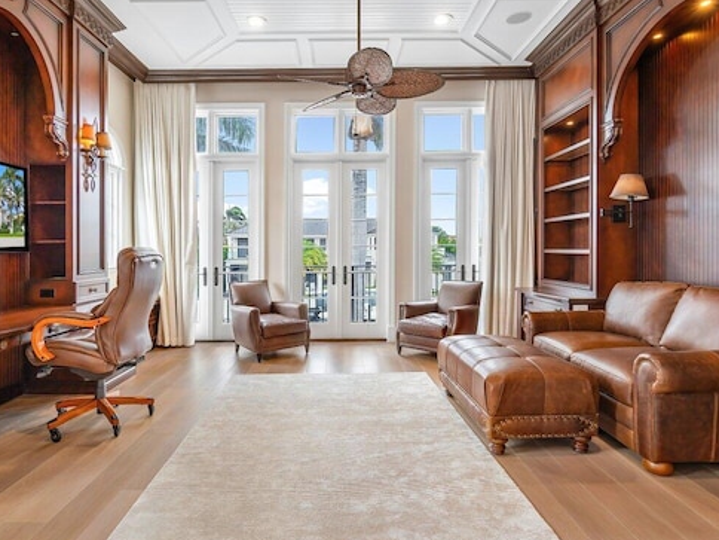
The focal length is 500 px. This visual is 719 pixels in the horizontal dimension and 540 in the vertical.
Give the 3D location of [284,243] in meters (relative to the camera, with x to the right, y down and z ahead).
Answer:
(-0.97, -0.35, 6.42)

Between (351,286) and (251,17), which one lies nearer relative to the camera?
(251,17)

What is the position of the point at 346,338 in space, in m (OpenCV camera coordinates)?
(-0.17, 0.89, 6.61)

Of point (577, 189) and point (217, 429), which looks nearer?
point (217, 429)

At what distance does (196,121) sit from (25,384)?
148 inches

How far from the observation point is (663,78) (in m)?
4.37

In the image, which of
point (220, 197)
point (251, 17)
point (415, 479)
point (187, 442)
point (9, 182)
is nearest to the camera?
point (415, 479)

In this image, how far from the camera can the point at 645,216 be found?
4.64m

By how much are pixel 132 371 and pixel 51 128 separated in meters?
2.07

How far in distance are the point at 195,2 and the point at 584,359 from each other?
4400 millimetres

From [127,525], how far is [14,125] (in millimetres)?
3520

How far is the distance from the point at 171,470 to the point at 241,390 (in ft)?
5.17

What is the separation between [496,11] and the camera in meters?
4.81

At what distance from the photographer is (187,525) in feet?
7.17

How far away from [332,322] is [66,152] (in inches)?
144

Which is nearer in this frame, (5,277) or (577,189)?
(5,277)

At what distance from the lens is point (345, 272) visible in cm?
659

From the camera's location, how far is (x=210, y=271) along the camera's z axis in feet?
21.4

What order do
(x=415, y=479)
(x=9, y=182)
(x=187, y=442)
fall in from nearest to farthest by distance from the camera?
1. (x=415, y=479)
2. (x=187, y=442)
3. (x=9, y=182)

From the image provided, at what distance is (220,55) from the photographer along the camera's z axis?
225 inches

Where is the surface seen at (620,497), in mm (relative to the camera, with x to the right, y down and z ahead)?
(1269, 1108, 2525)

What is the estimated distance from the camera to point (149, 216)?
6.08 m

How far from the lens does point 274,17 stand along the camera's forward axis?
4855mm
